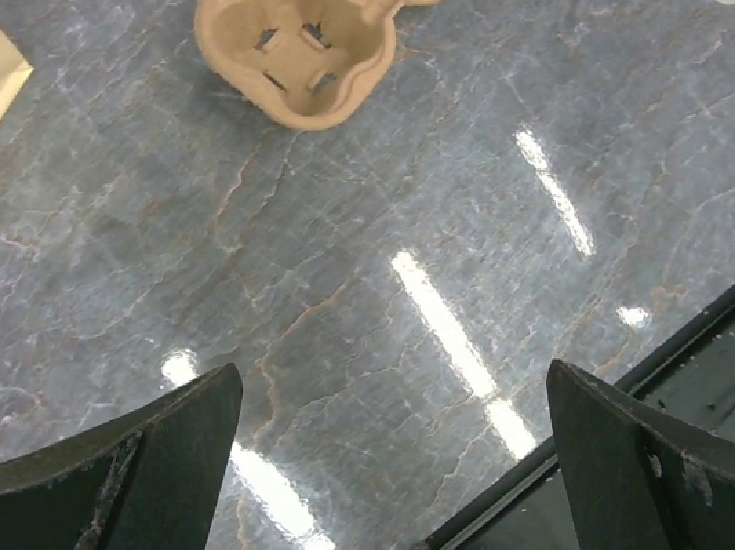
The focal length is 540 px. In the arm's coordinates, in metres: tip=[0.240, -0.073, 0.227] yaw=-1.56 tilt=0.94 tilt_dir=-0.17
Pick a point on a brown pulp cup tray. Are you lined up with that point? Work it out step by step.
Brown pulp cup tray: at (305, 44)
Where the gripper would land if it went straight down: (317, 348)
Gap right in the image ≈ -0.010 m
Gap up in the image ≈ 0.203 m
Image right, in the arm's axes = (cos(yaw), sin(yaw)) = (cos(-1.56), sin(-1.56)) = (0.011, -1.000)
Image up, in the arm's axes = (-sin(yaw), cos(yaw)) = (1.000, 0.011)
Move = gap right × image right + gap up × image up = -0.010 × (0.011, -1.000) + 0.203 × (1.000, 0.011) = (0.203, 0.012) m
New position = tip + move = (0.240, -0.073) + (0.203, 0.012) = (0.443, -0.061) m
Distance to move = √(0.203² + 0.012²) = 0.203 m
Lined up (within 0.02 m)? 0.203 ≥ 0.02, so no
